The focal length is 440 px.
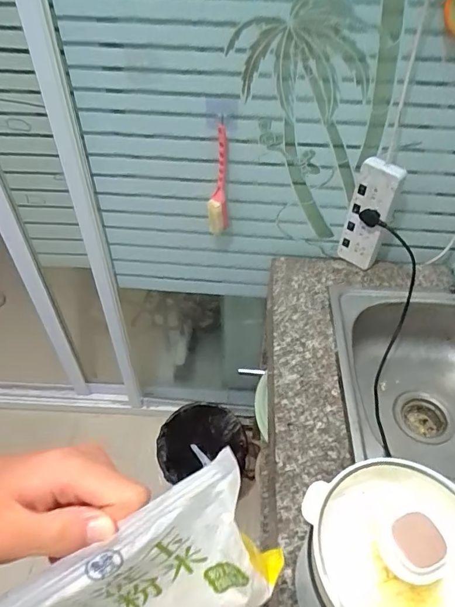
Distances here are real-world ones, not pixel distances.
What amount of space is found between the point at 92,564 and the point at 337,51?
78.8 centimetres

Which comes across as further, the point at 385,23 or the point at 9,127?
the point at 9,127

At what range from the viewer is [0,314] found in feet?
5.890

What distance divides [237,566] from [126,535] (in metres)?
0.087

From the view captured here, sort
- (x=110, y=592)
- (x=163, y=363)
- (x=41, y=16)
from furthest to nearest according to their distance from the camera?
(x=163, y=363) → (x=41, y=16) → (x=110, y=592)

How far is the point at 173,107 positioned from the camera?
77.1cm

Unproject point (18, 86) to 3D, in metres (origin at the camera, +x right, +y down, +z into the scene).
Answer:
(-0.368, -0.381, 0.782)

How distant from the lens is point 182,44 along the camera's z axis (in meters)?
0.702

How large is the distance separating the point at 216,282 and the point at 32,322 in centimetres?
107.2

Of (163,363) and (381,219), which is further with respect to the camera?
(163,363)

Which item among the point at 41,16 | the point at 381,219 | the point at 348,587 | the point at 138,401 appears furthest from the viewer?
the point at 138,401

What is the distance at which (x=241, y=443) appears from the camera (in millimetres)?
1242

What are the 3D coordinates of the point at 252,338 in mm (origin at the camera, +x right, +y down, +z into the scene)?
(76, 106, 1333)

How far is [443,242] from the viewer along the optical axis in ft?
2.997

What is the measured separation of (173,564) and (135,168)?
73.8 centimetres

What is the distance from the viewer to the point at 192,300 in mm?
1691

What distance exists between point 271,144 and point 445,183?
0.342 metres

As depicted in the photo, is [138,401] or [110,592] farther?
[138,401]

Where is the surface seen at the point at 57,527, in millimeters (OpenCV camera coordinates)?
(-80, 106, 211)

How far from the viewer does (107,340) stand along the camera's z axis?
197.5cm

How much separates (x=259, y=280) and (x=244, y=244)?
11.3cm

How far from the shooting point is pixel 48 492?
22.2cm

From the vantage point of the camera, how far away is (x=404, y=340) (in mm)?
941
